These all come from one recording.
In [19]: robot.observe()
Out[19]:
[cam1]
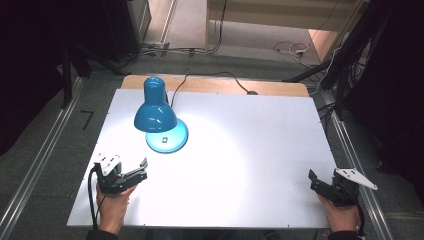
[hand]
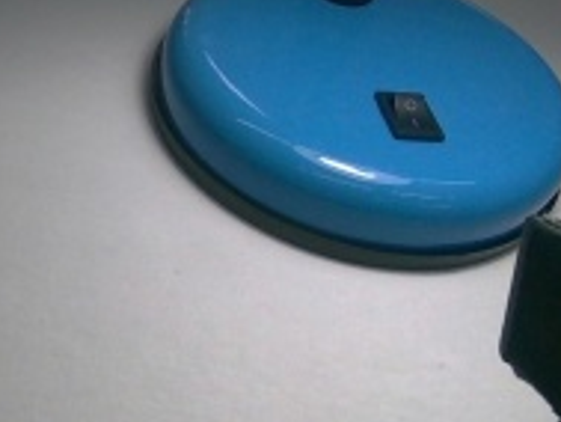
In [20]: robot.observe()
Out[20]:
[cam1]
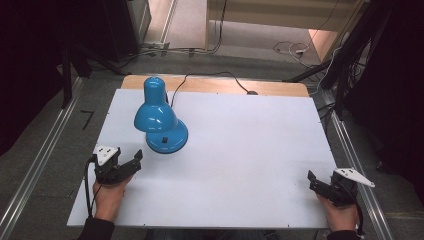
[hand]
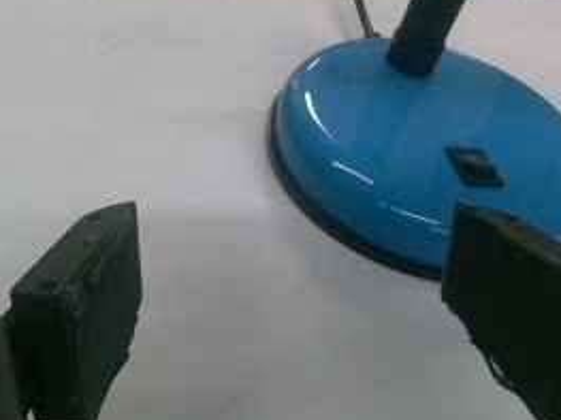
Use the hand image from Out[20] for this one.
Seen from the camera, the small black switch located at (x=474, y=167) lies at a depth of 182 mm.
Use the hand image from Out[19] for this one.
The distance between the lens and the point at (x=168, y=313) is 162 mm.
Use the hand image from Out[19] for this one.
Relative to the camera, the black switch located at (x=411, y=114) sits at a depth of 203 mm.
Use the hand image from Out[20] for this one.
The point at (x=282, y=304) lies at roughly 156 mm from the camera.
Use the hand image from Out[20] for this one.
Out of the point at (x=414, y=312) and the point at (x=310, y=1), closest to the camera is the point at (x=414, y=312).
